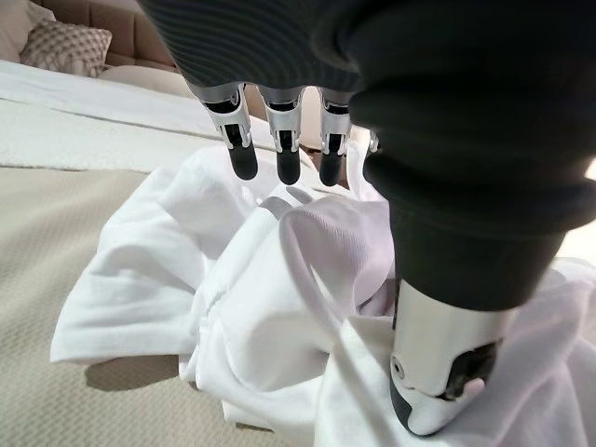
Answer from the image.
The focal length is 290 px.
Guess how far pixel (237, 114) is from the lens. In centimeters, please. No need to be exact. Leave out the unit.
14
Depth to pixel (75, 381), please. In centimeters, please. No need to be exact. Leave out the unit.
11
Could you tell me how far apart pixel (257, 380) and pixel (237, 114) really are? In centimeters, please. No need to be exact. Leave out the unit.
12
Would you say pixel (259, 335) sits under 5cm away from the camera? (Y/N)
N
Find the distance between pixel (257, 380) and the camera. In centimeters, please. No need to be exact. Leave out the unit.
11
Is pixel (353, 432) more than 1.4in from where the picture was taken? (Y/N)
Y
